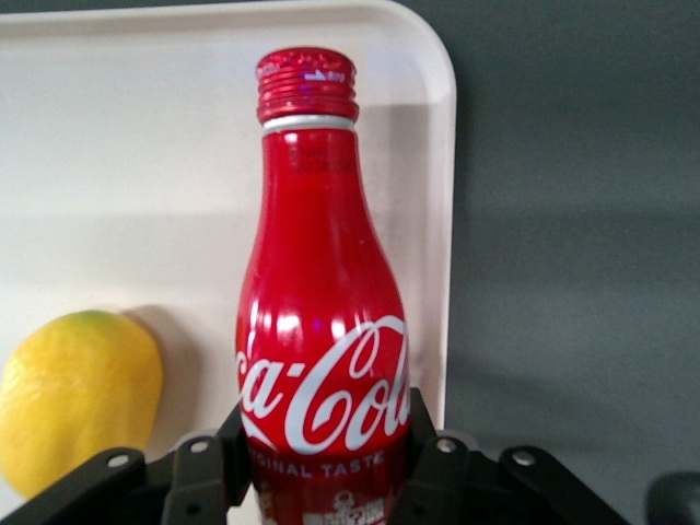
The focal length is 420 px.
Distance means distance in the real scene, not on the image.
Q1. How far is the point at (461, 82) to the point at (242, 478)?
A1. Somewhere around 15.5 centimetres.

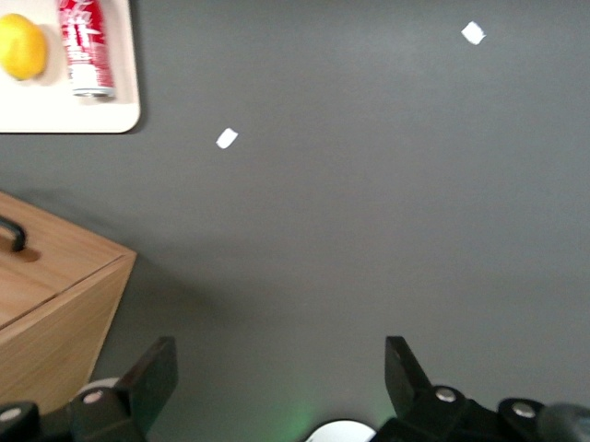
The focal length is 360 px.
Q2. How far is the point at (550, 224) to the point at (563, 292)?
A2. Somewhere around 12.2 centimetres.

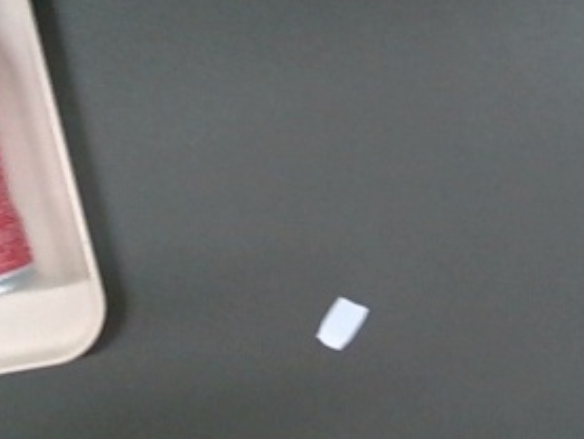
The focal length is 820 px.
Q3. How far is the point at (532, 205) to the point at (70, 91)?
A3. Somewhere around 25.8 centimetres.

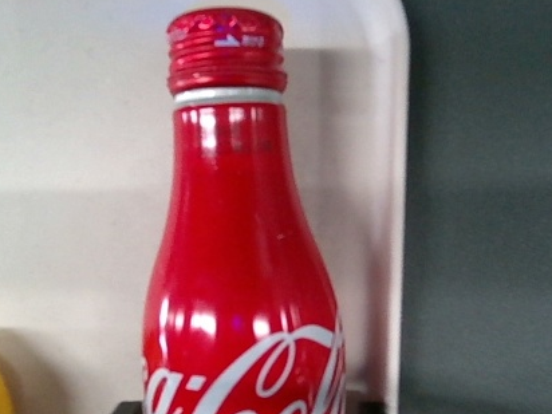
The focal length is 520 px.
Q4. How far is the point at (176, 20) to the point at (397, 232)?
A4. Somewhere around 8.1 centimetres.

